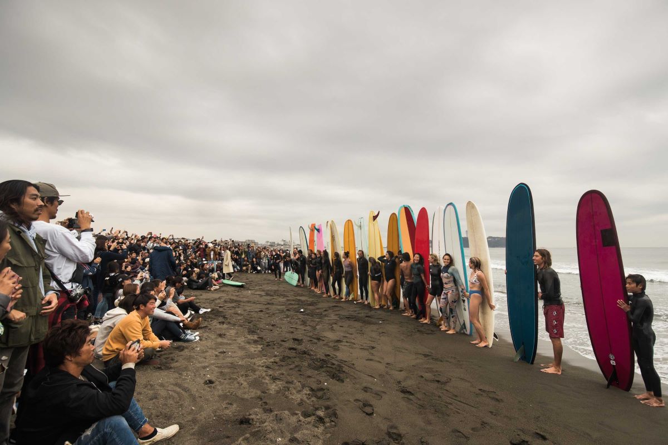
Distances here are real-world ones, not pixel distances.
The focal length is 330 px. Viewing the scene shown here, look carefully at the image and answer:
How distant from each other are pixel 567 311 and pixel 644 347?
751 centimetres

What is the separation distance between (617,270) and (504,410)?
2.20 metres

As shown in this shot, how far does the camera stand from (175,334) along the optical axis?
16.6 feet

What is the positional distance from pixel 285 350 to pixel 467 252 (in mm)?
39652

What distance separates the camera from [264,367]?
4.09 meters

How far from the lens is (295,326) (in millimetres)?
6555

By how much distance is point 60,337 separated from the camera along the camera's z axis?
6.08 feet

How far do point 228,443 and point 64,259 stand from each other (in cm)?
206

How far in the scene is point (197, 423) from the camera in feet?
9.17

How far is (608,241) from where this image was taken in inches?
162

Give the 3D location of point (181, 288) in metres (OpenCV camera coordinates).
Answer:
(-3.67, 1.60, 8.02)

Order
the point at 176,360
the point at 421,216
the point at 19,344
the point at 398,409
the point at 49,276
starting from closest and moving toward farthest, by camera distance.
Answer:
the point at 19,344, the point at 49,276, the point at 398,409, the point at 176,360, the point at 421,216

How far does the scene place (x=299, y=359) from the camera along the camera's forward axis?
4504mm

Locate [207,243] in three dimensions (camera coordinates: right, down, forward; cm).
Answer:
(-647, 110, 1714)

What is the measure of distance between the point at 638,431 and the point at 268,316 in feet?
19.7

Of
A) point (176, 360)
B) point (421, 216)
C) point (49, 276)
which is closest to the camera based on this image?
point (49, 276)

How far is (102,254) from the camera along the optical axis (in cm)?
625

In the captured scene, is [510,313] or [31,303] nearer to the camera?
[31,303]

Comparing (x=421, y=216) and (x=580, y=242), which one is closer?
(x=580, y=242)

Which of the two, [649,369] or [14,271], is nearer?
[14,271]

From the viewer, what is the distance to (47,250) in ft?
9.05

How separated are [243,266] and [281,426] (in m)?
19.0

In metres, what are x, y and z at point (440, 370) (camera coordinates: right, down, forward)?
(1.40, 1.95, 4.38)
